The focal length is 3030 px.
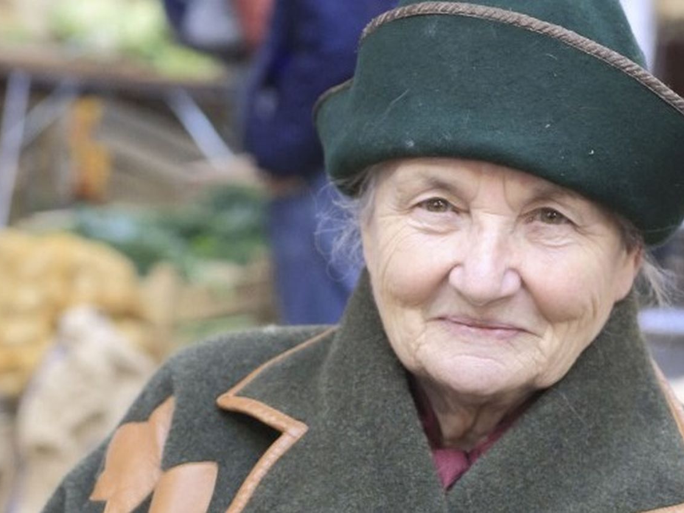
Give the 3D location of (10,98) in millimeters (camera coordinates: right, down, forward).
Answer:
(-1800, -854, 16462)

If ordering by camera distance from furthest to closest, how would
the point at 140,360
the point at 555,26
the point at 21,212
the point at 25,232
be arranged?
1. the point at 21,212
2. the point at 25,232
3. the point at 140,360
4. the point at 555,26

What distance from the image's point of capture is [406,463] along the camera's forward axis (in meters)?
3.68

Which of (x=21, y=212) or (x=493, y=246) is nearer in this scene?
(x=493, y=246)

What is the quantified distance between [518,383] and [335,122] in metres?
0.46

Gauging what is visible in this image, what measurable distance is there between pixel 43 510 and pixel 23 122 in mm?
11828

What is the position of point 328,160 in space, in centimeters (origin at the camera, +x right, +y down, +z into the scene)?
(-2, -12, 388)

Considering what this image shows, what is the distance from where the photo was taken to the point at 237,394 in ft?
13.2

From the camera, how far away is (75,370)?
7.44 m

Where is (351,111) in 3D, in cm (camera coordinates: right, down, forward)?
(1, -18, 374)

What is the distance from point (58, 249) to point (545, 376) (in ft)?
16.6

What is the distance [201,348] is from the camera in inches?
168

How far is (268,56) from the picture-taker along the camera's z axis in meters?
8.39

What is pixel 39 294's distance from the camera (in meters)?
8.25

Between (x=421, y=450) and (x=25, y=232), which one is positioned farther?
(x=25, y=232)

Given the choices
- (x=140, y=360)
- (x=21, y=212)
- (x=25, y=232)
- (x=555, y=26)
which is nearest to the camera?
(x=555, y=26)

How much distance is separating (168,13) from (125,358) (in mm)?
4188

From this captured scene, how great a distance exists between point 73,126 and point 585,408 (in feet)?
40.3

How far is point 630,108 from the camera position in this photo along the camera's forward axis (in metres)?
3.47

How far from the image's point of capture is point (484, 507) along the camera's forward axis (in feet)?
11.9

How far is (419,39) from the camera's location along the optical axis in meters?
3.56

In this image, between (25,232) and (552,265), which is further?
(25,232)

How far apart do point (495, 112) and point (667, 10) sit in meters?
7.88
